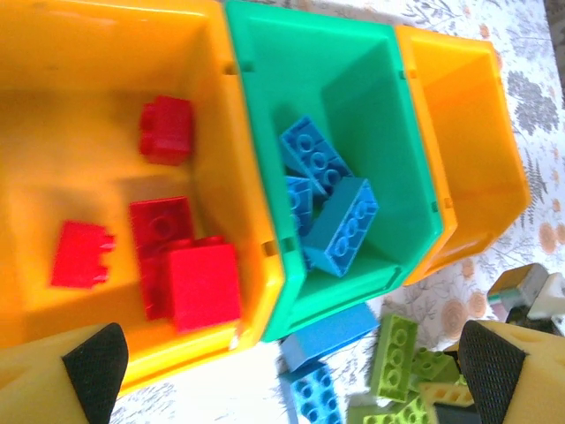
Operator: Would the right arm have the shorter reach to the orange-yellow bin seen at 452,71, if arms stood at the photo's left and right edges?
Robot: Yes.
Operator: Which side of the image is free of the orange-yellow bin seen at 452,71, right or left?
Robot: Left.
